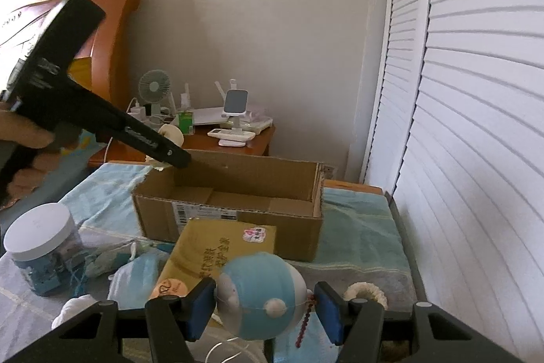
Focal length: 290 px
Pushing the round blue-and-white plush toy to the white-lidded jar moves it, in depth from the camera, farther
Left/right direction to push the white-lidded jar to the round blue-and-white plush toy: right.
